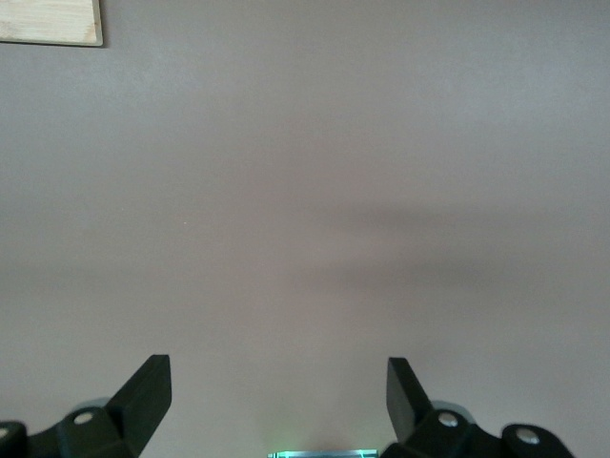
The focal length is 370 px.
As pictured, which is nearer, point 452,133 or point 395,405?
point 395,405

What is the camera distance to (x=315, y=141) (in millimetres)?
497

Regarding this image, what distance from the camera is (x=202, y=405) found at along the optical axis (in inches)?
23.53

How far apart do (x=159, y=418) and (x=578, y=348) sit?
2.370 ft

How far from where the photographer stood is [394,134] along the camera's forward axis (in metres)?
0.50

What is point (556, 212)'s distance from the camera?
552mm

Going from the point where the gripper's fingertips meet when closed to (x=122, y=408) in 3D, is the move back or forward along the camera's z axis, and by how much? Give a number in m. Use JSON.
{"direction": "back", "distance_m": 0.051}

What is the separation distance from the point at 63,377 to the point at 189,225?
1.046 ft

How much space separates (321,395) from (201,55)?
0.54 m

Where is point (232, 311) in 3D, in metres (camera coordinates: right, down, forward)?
(-0.114, 0.122, 0.556)

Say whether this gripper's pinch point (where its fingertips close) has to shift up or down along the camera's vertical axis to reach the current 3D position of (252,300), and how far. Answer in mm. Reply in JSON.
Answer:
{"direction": "down", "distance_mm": 44}

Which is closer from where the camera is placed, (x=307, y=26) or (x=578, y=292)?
(x=307, y=26)

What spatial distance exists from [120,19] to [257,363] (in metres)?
0.51

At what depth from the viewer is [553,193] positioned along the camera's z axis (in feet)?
1.78

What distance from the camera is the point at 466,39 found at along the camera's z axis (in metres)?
0.48

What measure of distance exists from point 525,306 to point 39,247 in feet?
2.42

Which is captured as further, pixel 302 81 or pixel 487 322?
pixel 487 322

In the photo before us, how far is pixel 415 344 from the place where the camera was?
0.60 meters

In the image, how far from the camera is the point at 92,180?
1.601 feet

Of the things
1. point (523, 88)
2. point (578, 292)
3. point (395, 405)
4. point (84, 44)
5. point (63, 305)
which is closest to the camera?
point (395, 405)

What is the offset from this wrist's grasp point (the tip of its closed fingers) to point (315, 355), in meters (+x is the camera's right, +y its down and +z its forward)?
(0.023, 0.139, 0.424)

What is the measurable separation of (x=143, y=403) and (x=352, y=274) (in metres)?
0.45

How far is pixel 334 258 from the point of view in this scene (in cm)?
54.4

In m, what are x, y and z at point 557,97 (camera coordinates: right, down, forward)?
(0.345, -0.183, 0.505)

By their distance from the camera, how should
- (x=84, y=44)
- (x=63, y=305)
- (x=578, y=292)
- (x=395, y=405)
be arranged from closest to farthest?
(x=395, y=405) < (x=84, y=44) < (x=63, y=305) < (x=578, y=292)

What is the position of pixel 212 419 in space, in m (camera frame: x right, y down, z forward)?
(-0.158, 0.313, 0.607)

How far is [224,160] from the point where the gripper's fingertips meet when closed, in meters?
0.38
